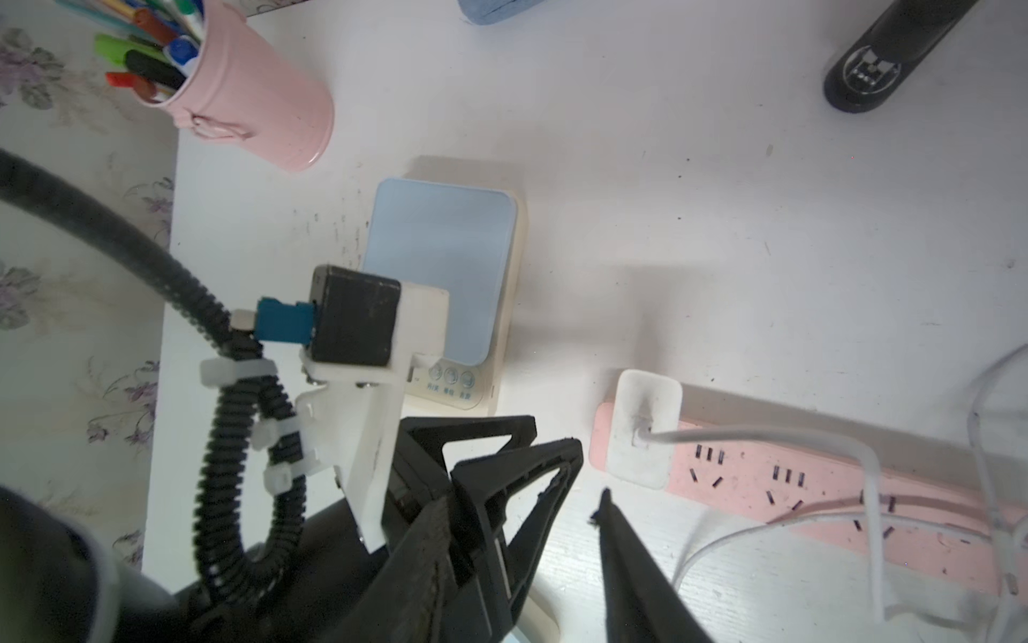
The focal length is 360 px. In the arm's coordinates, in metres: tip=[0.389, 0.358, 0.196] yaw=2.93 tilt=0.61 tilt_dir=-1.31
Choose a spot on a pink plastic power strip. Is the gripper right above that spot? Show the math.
Pink plastic power strip: at (762, 480)
Going straight down, the gripper lands at: (595, 410)
Gap right in the picture: about 0.099 m
Gap up in the picture: about -0.029 m
Picture right, in the arm's axes = (cos(yaw), sin(yaw)) = (cos(2.93), sin(2.93)) = (-0.978, 0.210)
Picture up, in the arm's axes = (-sin(yaw), cos(yaw)) = (-0.210, -0.978)
Move = gap right * picture right + gap up * picture up = 0.099 * (-0.978, 0.210) + (-0.029) * (-0.210, -0.978) = (-0.091, 0.049) m
Target = tip + move = (0.389, 0.358) + (-0.091, 0.049) = (0.298, 0.407) m
Distance to move = sqrt((-0.091)^2 + 0.049^2) = 0.103 m
Lined up (within 0.02 m)? 0.103 >= 0.02, so no
